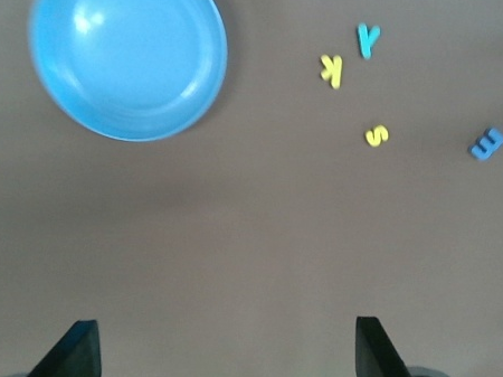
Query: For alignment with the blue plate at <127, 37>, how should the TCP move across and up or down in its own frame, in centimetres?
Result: 12.8 centimetres to the left and 16.8 centimetres up
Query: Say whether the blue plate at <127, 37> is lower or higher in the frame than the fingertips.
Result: Higher
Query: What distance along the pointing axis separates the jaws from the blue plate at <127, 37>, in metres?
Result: Around 0.310 metres
